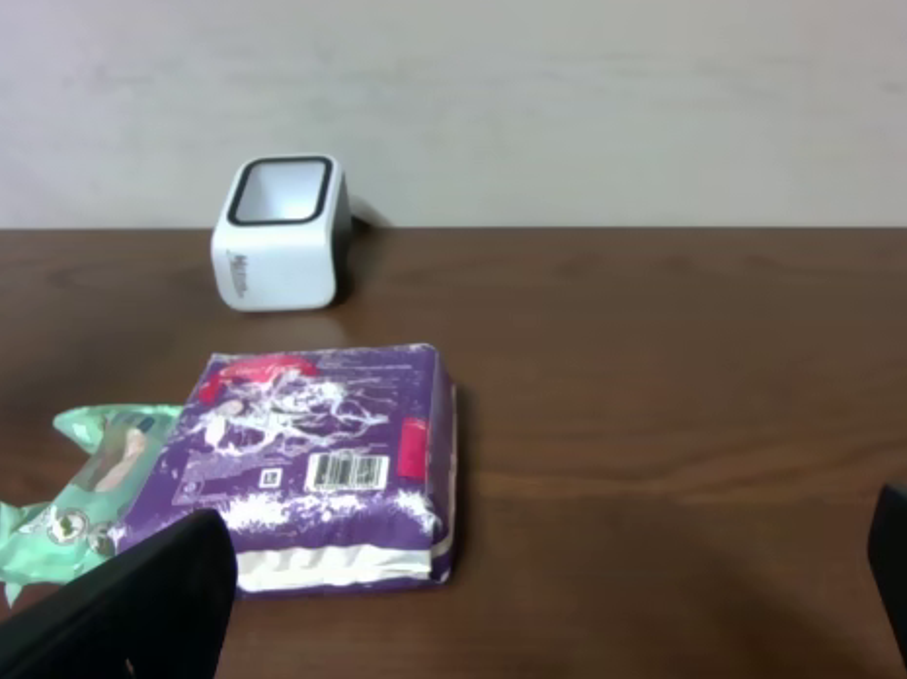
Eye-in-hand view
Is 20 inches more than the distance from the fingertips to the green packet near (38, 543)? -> yes
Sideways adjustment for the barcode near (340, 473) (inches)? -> Probably 3.1 inches left.
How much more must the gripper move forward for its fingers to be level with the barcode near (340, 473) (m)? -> The barcode near (340, 473) is 0.134 meters ahead.
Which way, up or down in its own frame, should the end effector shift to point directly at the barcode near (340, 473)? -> Go down.
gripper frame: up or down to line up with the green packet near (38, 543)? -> It's down in the gripper's frame.
